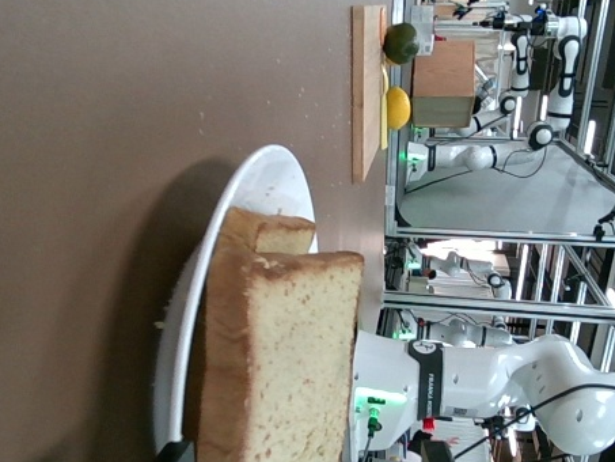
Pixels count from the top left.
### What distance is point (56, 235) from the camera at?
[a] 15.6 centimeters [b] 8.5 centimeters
a

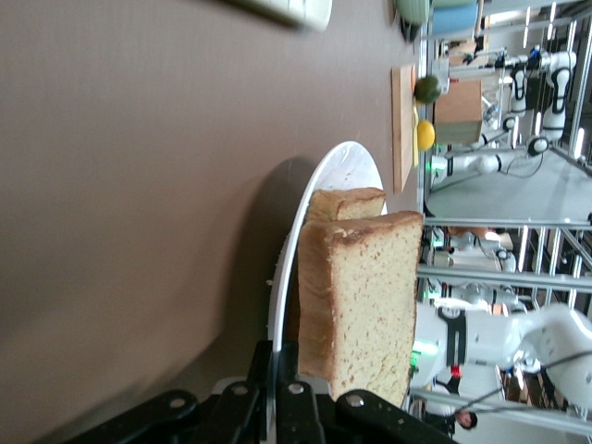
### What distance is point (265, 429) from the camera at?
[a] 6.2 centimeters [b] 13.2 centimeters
b

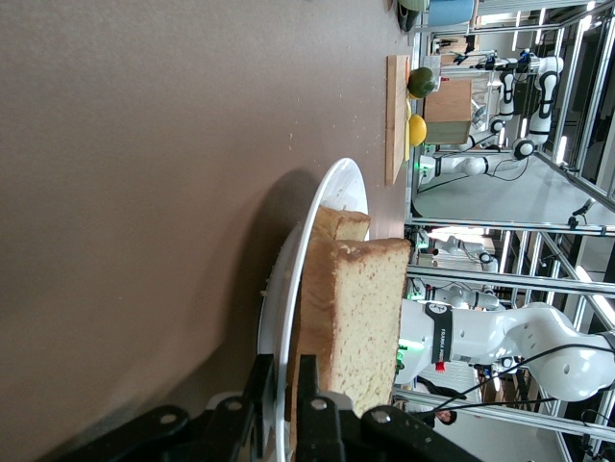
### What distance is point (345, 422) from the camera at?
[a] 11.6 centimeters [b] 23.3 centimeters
a

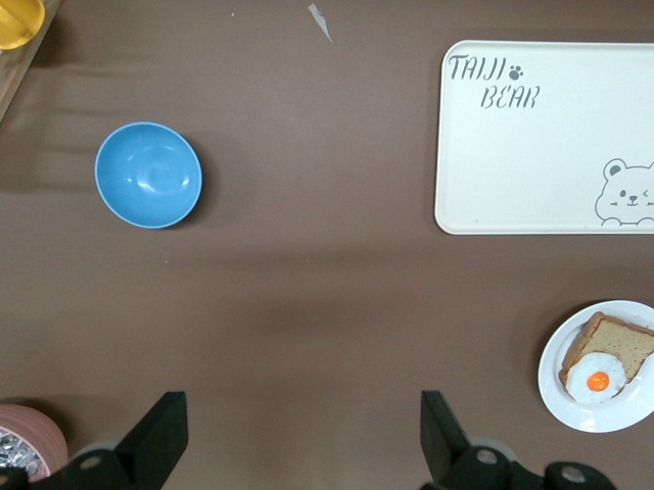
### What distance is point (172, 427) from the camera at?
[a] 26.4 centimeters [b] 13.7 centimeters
b

